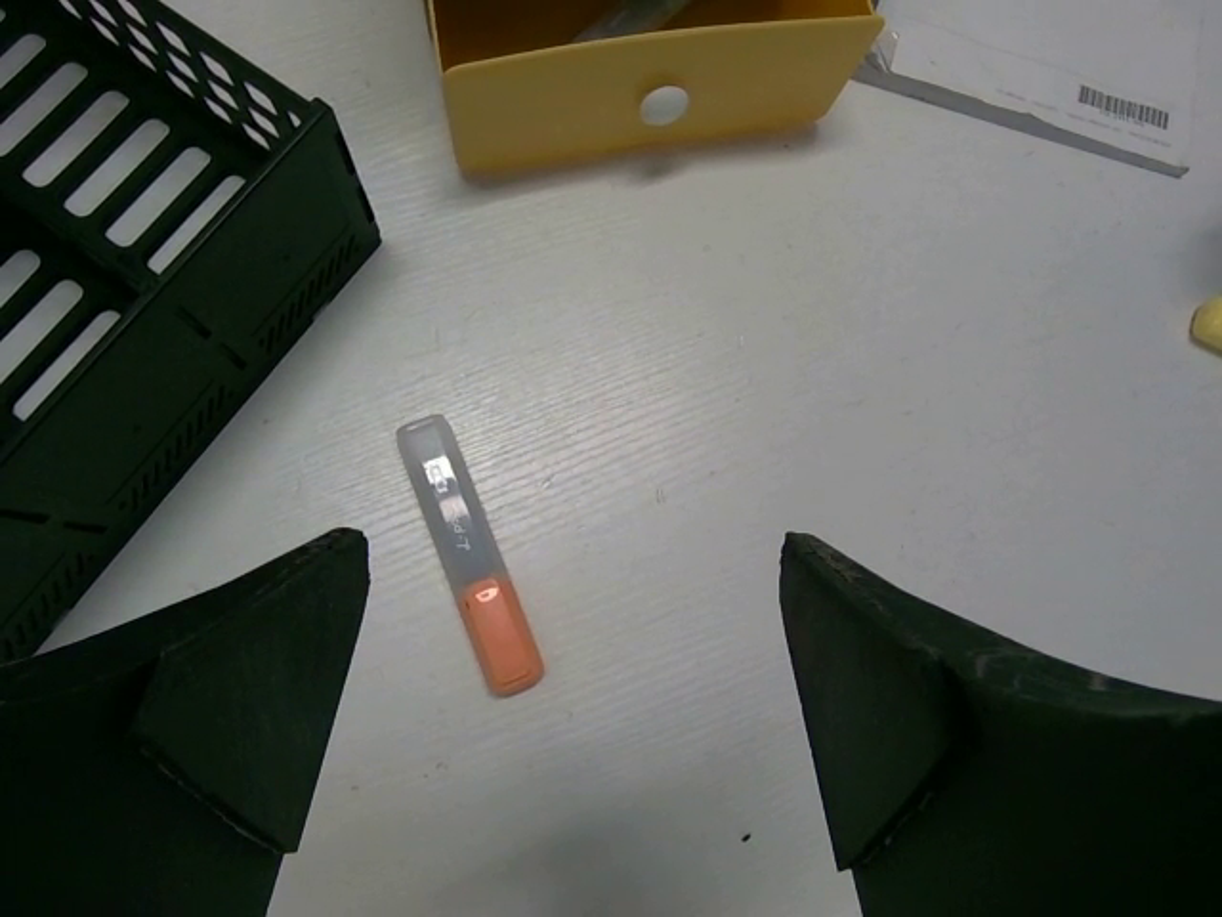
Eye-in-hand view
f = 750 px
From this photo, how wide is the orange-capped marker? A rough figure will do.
0.02 metres
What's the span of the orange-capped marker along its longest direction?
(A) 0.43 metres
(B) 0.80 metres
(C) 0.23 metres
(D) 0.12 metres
(D) 0.12 metres
